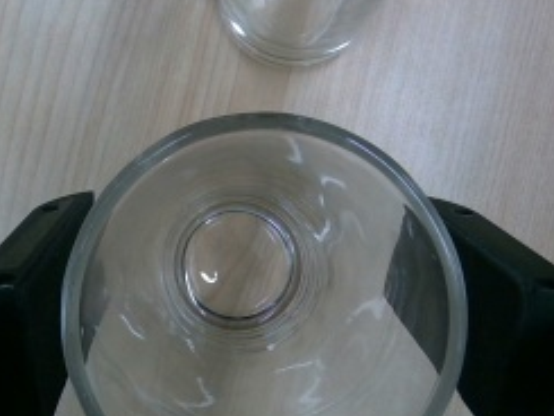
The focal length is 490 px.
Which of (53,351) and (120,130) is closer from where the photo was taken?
(53,351)

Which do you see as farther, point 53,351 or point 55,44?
point 55,44

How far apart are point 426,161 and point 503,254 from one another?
0.113 meters

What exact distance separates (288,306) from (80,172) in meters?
0.093

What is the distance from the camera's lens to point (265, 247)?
0.601 feet

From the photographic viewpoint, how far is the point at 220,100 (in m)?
0.185

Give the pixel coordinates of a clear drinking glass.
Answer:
(238,281)

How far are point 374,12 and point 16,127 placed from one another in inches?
5.62

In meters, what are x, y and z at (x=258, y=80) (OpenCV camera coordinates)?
(-0.007, -0.048, 0.187)

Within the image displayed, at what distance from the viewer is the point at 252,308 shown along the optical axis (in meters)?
0.183

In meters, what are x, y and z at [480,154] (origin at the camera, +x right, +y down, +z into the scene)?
(0.075, -0.020, 0.196)

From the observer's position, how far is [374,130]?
191mm

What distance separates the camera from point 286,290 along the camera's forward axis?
184 mm

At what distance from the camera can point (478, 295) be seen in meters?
0.086

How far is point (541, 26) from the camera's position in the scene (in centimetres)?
20.0

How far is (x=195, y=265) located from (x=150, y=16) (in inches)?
3.80

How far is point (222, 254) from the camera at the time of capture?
182 millimetres
